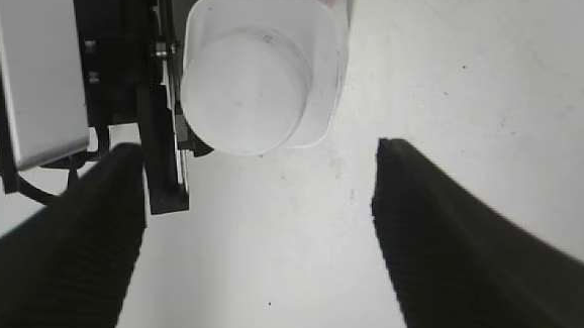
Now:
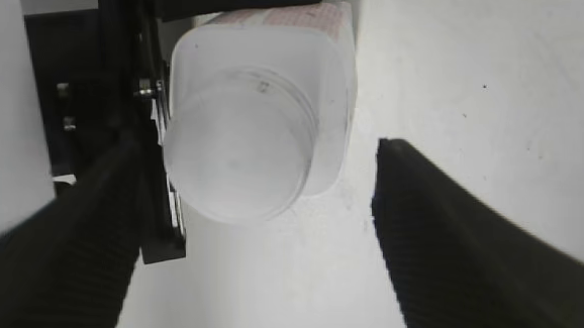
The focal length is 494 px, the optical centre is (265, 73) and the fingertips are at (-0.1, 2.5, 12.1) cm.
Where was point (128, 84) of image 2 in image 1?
[146, 46]
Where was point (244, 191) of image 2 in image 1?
[248, 125]
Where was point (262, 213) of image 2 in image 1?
[261, 146]
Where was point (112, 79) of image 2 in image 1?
[133, 39]
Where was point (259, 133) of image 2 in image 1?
[263, 76]
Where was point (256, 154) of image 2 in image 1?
[259, 95]
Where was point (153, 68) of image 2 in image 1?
[167, 34]
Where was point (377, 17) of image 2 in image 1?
[369, 1]
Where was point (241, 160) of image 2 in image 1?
[247, 99]
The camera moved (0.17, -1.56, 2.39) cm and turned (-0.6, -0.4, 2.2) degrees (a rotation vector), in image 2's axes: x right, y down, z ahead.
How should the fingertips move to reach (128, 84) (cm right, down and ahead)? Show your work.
Same point in image 1: (146, 46)
Lens distortion: small
Corrected for the turn = (146, 46) rotated by (0.6, 0.4, -2.2) degrees = (149, 45)
Parallax in y = 45 - 84 = -39 px
Pixels from centre = 45 - 73 = -28 px
Depth = (focal length * move down - pixels from centre * move ahead) / parallax = (494 * (-1.56) - (-28) * 2.39) / (-39) = (-770.64 - (-66.92)) / (-39) = -703.72 / (-39) = 18.0 cm
Right of the camera = (x - centre x) * depth / focal length = (128 - 265) * 18.0 / 494 = -5.0 cm
Down from the camera = (y - centre y) * depth / focal length = (84 - 73) * 18.0 / 494 = 0.4 cm
From the fingertips = (right, down, depth) - fingertips = (-5.0, 0.4, 18.0) - (-0.1, 2.5, 12.1) = (-4.9, -2.1, 5.9) cm
Between the fingers? no
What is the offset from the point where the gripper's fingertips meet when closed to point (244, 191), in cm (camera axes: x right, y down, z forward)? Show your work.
Same point in image 1: (248, 125)
Lens distortion: small
Corrected for the turn = (248, 125) rotated by (0.6, 0.4, -2.2) degrees = (253, 120)
Parallax in y = 120 - 191 = -71 px
Pixels from centre = 120 - 73 = 47 px
Depth = (focal length * move down - pixels from centre * move ahead) / parallax = (494 * (-1.56) - 47 * 2.39) / (-71) = (-770.64 - 112.33) / (-71) = -882.97 / (-71) = 12.4 cm
Right of the camera = (x - centre x) * depth / focal length = (244 - 265) * 12.4 / 494 = -0.5 cm
Down from the camera = (y - centre y) * depth / focal length = (191 - 73) * 12.4 / 494 = 3.0 cm
From the fingertips = (right, down, depth) - fingertips = (-0.5, 3.0, 12.4) - (-0.1, 2.5, 12.1) = (-0.4, 0.5, 0.3) cm
Between the fingers? yes
